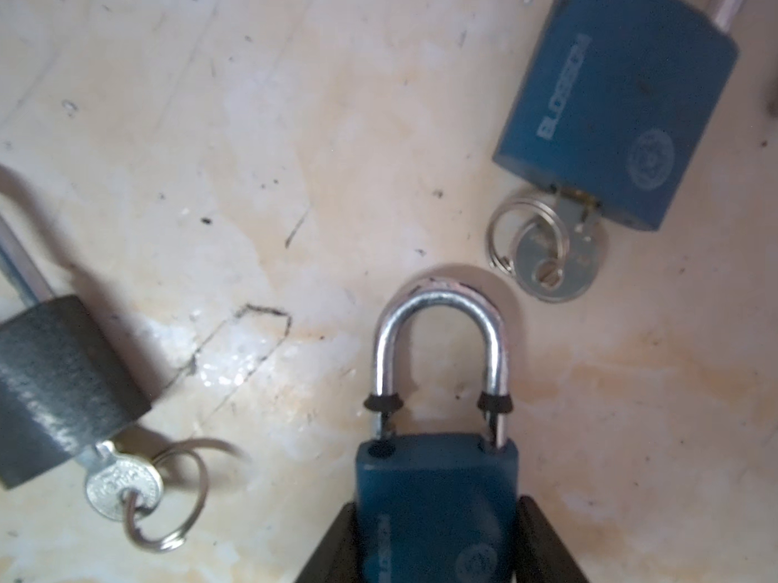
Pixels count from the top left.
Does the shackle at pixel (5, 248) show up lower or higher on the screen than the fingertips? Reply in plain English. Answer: The shackle at pixel (5, 248) is higher in the photo.
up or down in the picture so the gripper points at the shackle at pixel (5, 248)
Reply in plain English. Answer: For the fingers to point right at the shackle at pixel (5, 248), the wrist-cam view says move up.
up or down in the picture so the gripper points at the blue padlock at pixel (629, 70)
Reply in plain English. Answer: For the fingers to point right at the blue padlock at pixel (629, 70), the wrist-cam view says move up.
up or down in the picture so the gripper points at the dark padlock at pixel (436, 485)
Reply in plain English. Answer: For the fingers to point right at the dark padlock at pixel (436, 485), the wrist-cam view says move up.
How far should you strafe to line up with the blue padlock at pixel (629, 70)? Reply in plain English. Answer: The left/right gap between the gripper fingers and the blue padlock at pixel (629, 70) measures 1.4in to the right.
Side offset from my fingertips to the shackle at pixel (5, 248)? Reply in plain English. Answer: The left/right gap between the gripper fingers and the shackle at pixel (5, 248) measures 3.3in to the left.
